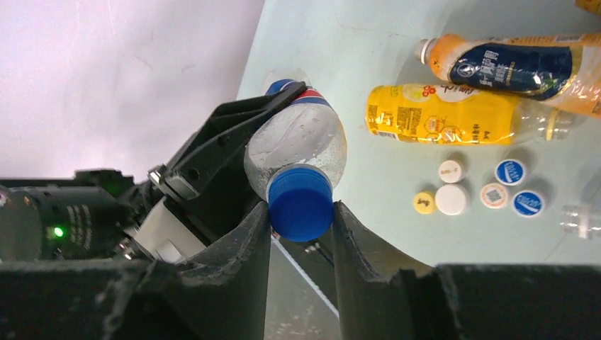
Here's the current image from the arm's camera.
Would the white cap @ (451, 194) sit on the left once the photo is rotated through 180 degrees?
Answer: Yes.
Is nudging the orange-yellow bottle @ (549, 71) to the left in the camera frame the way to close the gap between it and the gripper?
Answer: Yes.
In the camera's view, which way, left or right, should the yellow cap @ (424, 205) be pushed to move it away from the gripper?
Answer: Right.
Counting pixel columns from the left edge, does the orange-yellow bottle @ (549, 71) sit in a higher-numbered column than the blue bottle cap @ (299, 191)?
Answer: Yes.
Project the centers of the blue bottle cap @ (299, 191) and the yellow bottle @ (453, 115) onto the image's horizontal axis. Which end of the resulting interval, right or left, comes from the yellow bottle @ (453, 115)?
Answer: Right.
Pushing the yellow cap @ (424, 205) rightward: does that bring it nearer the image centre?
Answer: No.
